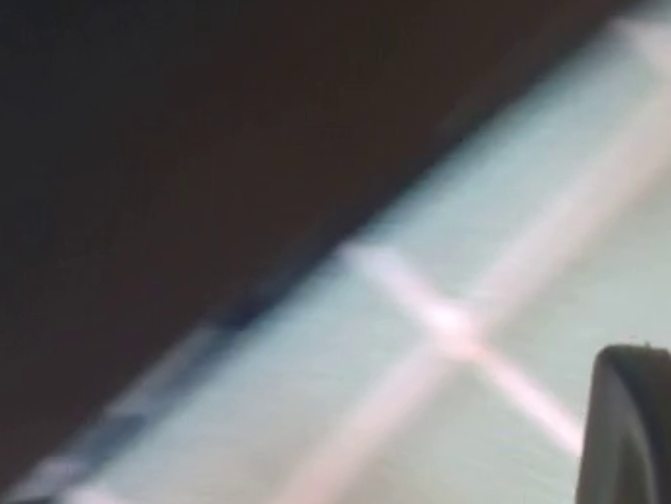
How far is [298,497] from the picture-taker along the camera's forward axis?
16.5cm

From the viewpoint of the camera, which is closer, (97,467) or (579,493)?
(579,493)

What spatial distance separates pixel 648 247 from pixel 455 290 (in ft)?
0.090

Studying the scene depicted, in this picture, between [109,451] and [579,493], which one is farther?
[109,451]

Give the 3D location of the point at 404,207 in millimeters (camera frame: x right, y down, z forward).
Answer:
(10, -6, 172)

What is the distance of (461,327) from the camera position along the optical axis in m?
0.169

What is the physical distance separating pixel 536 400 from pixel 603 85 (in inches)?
1.83

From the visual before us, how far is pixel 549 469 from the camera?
0.167 m

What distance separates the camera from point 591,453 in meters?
0.115

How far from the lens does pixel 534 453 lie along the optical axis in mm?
167

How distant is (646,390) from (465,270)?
69 mm

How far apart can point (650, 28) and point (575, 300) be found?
4.2 cm

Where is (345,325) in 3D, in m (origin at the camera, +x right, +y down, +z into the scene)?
(0.001, 0.010, 0.169)

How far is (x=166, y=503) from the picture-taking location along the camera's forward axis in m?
0.164

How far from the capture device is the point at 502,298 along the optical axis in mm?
170

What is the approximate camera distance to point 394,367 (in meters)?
0.168

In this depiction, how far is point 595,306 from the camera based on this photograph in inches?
6.70

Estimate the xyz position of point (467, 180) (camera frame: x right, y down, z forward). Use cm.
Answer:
(1.9, -1.0, 17.2)
